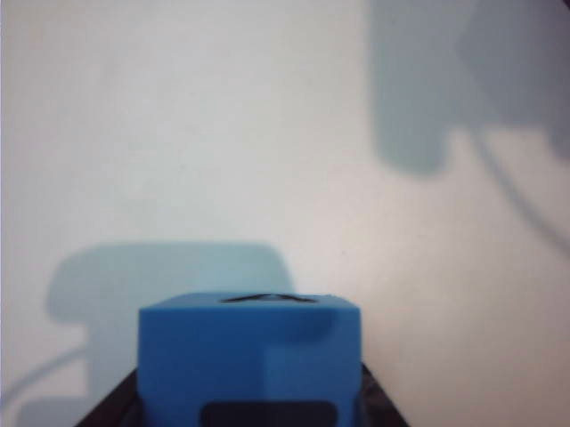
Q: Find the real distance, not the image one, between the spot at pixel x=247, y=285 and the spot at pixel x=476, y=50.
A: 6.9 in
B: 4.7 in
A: B: 4.7 in
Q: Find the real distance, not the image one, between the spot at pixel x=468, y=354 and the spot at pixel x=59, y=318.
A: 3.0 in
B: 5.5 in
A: B: 5.5 in
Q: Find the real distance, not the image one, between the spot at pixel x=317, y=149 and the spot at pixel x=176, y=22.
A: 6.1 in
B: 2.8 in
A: B: 2.8 in
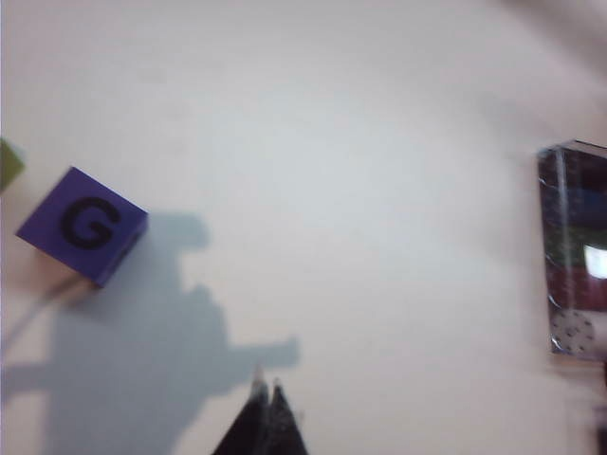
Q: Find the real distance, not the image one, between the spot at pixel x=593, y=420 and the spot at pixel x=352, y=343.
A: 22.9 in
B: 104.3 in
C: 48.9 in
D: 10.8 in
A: D: 10.8 in
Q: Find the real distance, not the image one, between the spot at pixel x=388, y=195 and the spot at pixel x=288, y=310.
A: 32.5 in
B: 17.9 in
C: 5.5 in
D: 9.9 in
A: C: 5.5 in
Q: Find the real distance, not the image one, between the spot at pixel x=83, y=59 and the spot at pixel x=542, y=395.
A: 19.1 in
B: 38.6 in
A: A: 19.1 in
